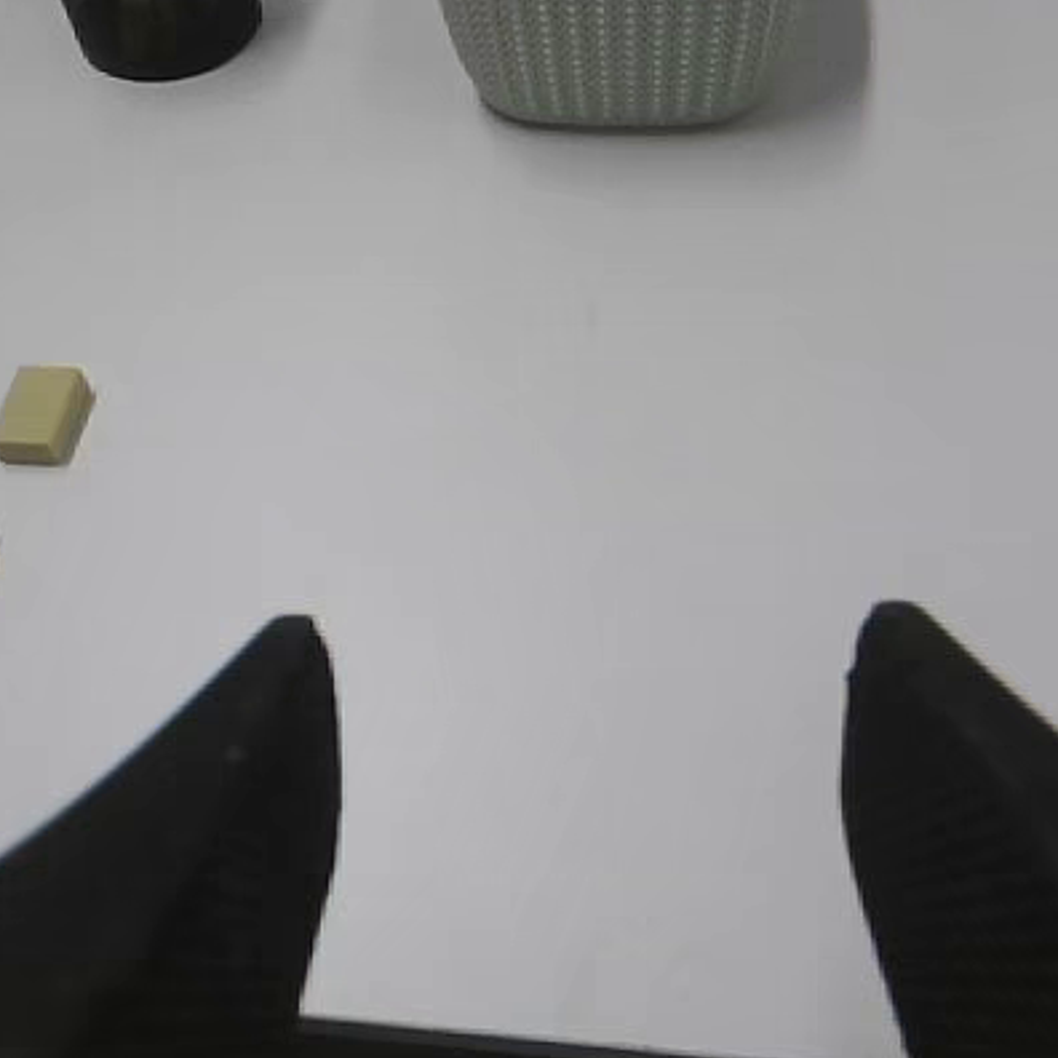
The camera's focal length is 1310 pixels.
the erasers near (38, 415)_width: 0.026 metres
